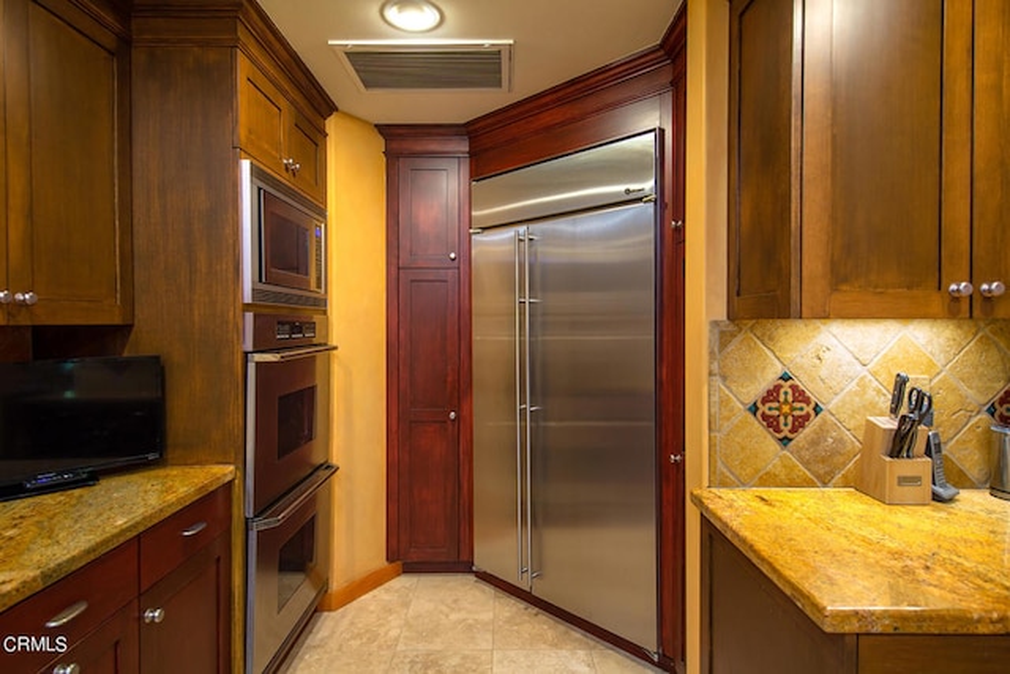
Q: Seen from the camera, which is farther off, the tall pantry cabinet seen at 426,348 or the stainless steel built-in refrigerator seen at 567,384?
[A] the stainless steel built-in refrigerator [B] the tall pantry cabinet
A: B
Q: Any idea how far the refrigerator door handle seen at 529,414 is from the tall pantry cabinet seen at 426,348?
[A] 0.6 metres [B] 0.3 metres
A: A
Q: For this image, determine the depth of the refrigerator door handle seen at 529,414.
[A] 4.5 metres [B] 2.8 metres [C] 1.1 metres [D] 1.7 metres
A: B
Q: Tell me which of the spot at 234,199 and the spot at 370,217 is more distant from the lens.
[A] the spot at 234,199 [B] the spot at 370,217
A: B
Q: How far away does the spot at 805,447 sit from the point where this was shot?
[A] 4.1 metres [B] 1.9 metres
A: B
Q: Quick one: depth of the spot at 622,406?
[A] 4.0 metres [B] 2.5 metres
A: B
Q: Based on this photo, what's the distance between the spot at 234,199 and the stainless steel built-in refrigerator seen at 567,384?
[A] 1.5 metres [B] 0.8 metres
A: A
